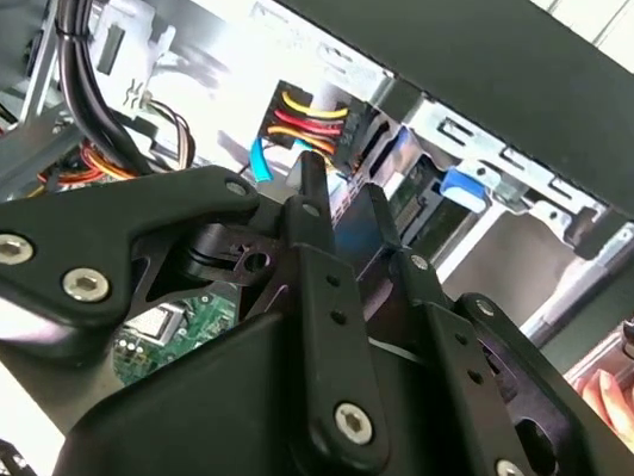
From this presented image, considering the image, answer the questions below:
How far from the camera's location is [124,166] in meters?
0.231

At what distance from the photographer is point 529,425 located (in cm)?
10.5

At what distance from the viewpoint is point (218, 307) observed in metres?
0.379

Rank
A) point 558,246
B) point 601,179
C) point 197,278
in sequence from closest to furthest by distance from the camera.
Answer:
1. point 197,278
2. point 601,179
3. point 558,246

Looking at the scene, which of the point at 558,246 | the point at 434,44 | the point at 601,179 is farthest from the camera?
the point at 558,246

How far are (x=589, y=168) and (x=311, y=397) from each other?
0.136 metres

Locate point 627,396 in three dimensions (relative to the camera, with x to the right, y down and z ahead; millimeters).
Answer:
(278, 142, 431)

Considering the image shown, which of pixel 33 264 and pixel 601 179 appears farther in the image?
pixel 601 179

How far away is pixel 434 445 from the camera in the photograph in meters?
0.078

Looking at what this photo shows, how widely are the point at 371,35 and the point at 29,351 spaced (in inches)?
4.60

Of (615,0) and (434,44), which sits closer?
(434,44)

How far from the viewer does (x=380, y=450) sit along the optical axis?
64 millimetres

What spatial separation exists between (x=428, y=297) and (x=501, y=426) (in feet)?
0.133

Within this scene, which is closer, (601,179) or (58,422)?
(58,422)

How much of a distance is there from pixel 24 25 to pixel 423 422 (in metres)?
0.296

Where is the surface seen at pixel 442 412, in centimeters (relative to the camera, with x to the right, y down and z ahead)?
(2.1, 2.9, 8.1)

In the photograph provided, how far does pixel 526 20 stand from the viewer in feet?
0.438

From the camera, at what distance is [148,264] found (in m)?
0.090

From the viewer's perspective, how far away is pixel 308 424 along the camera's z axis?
2.45 inches

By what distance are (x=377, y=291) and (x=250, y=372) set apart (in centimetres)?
6.0

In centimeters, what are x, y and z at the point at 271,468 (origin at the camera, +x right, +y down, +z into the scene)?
(-0.6, 3.0, 6.2)

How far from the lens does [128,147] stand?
22.7 cm
